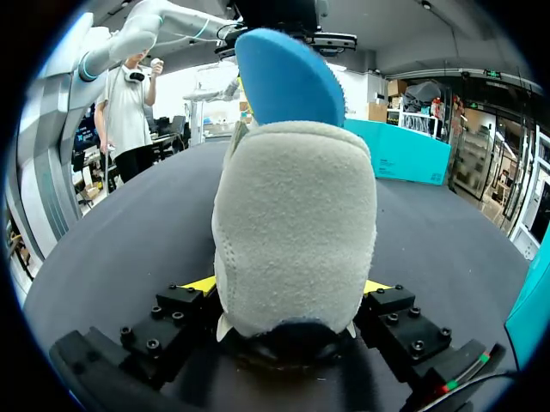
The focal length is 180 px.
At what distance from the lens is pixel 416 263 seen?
15.6 cm

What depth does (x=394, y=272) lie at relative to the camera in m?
0.149

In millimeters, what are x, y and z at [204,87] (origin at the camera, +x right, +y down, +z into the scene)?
(-877, -1322, 1453)

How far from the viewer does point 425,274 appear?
0.141 meters

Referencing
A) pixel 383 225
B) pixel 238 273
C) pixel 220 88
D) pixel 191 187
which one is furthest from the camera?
pixel 220 88

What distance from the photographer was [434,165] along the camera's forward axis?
1.291ft

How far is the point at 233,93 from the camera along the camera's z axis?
1.400 metres

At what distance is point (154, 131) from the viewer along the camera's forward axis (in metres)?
3.525

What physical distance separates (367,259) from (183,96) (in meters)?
2.156

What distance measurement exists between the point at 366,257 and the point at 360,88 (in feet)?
17.747

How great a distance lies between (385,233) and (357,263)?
0.181 meters

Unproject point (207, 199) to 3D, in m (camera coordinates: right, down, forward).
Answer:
(-0.126, -0.019, 0.266)

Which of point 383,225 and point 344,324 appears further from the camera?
point 383,225

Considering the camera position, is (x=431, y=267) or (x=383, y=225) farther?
(x=383, y=225)

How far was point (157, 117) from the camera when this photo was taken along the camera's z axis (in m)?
3.410

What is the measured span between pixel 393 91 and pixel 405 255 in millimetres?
5110

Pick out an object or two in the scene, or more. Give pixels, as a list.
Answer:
- shoe (288, 77)

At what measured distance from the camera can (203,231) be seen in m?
0.195
